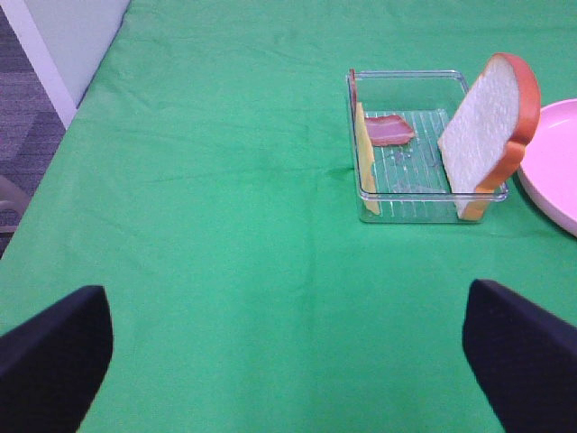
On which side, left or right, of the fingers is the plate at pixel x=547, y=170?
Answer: Right
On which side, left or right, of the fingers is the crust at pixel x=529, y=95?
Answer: Right
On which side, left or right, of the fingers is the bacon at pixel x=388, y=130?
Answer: Right
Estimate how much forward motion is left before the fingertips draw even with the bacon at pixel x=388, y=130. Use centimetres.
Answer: 40.8 centimetres
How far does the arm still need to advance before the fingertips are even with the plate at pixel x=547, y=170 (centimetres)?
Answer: 34.3 centimetres
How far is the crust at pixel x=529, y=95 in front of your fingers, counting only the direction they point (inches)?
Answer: 10.2 inches
